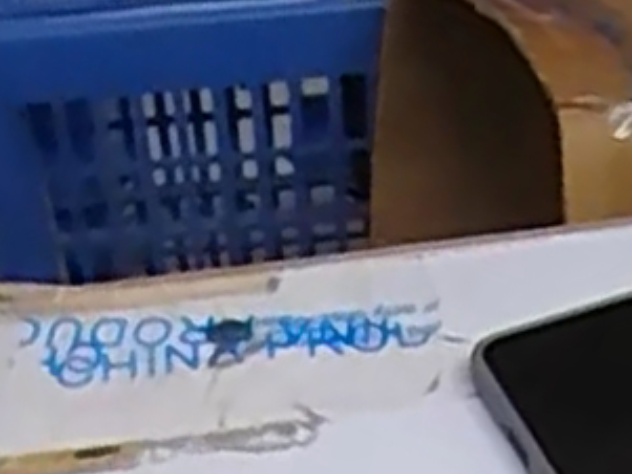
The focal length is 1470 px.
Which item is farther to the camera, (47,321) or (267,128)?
(267,128)

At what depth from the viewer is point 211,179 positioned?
118.5cm

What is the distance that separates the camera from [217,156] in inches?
46.24

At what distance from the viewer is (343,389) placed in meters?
0.430

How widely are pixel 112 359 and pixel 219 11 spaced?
2.268 feet

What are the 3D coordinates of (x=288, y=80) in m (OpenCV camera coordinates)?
(-0.021, -0.120, 1.139)

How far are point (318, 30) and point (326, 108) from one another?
0.075 metres

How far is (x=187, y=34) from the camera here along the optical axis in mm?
1121

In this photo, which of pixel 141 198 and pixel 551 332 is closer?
pixel 551 332

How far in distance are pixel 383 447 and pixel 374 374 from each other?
0.027 metres

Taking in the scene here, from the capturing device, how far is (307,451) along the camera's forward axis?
0.415 m

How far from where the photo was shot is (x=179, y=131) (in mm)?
1173

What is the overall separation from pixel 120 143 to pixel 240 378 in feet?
2.483

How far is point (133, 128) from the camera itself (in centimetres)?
116.3

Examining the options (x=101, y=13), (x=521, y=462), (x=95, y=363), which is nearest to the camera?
(x=521, y=462)

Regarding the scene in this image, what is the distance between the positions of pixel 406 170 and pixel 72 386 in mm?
743

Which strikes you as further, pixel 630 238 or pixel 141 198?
pixel 141 198

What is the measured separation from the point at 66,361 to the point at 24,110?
2.425 ft

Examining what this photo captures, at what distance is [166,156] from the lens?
1181 mm

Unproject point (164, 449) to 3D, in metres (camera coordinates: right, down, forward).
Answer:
(-0.042, 0.059, 0.413)

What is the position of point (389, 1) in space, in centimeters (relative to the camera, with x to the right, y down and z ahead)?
(5.3, -17.1, 106.3)

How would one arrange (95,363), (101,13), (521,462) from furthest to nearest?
(101,13) > (95,363) > (521,462)

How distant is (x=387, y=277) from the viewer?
0.461 m
